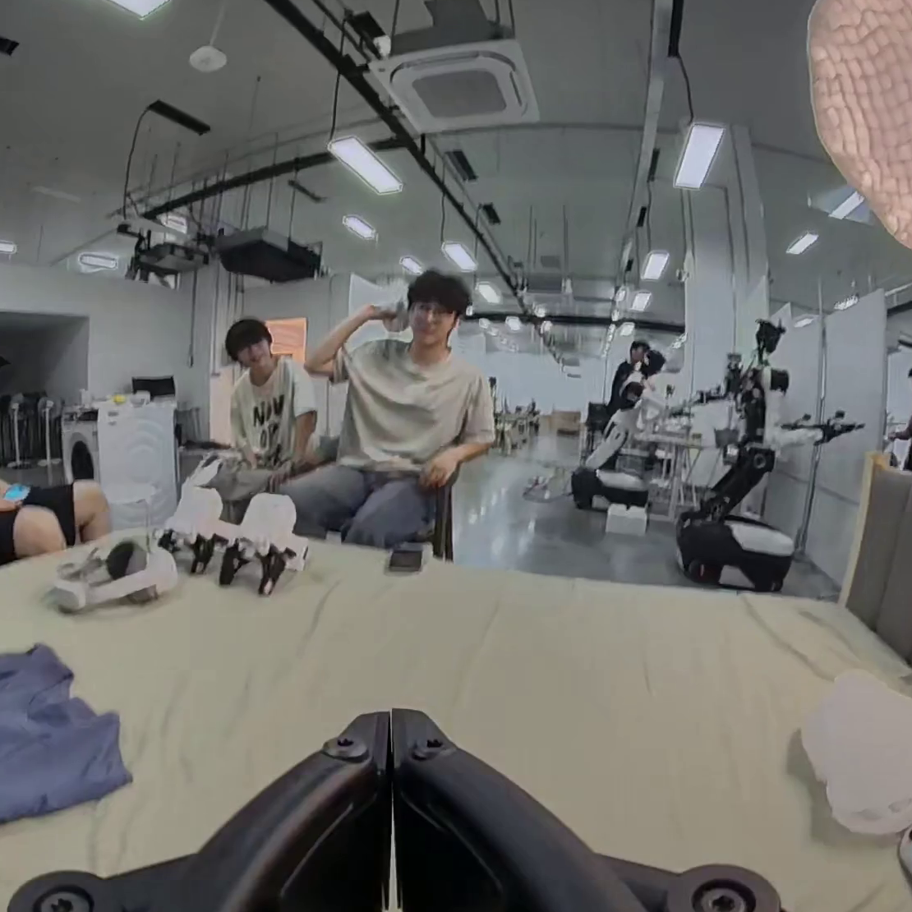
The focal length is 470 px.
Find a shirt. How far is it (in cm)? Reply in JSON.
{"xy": [408, 413], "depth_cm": 157.2}
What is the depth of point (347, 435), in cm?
169.7
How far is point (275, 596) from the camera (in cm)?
88.8
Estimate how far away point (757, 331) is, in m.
2.049
